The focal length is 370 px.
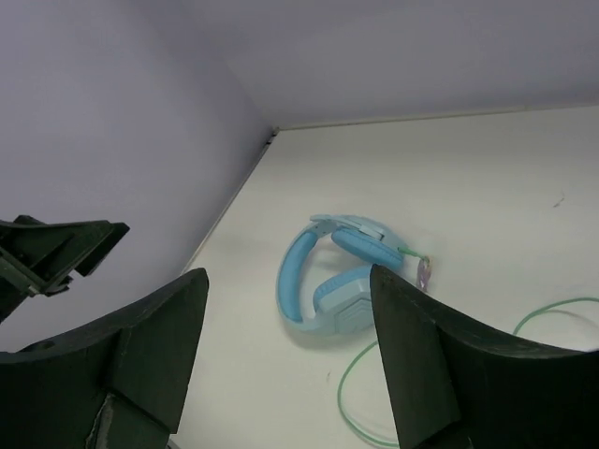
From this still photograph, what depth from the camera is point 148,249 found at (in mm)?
808

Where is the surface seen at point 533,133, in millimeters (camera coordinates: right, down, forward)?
(360, -146, 567)

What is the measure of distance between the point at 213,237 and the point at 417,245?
467mm

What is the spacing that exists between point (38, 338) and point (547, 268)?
83.5 cm

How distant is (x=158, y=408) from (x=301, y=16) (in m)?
0.74

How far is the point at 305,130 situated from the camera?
0.92 meters

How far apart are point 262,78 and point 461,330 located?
0.90 m

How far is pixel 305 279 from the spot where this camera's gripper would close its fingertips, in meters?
0.48

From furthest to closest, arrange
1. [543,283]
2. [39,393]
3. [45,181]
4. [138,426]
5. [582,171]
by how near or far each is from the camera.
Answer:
[45,181]
[582,171]
[543,283]
[138,426]
[39,393]

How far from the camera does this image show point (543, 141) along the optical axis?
21.66 inches

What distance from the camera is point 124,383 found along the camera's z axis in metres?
0.08

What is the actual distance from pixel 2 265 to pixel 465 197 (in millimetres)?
576

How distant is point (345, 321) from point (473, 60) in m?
0.47

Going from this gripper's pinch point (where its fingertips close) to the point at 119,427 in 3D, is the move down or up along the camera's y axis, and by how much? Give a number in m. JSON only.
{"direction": "down", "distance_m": 0.023}

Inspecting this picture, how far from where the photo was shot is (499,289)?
1.492ft

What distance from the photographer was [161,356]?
9.9cm

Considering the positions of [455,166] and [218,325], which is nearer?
[455,166]

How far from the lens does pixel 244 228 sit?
31.33 inches

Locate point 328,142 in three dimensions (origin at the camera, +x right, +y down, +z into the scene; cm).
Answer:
(6.0, -19.0, 83.3)

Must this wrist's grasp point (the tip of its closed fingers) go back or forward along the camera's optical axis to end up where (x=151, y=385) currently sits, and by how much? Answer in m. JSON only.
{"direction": "back", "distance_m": 0.057}

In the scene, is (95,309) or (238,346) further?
(95,309)

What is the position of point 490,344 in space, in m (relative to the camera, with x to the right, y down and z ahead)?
(0.037, 0.023, 0.071)

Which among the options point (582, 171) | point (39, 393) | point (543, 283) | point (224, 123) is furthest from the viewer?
point (224, 123)

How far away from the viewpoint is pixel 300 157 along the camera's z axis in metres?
0.85

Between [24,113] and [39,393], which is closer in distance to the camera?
[39,393]

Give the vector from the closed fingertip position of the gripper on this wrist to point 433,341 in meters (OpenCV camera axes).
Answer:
(0.033, 0.005, -0.070)

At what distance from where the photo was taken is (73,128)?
679mm
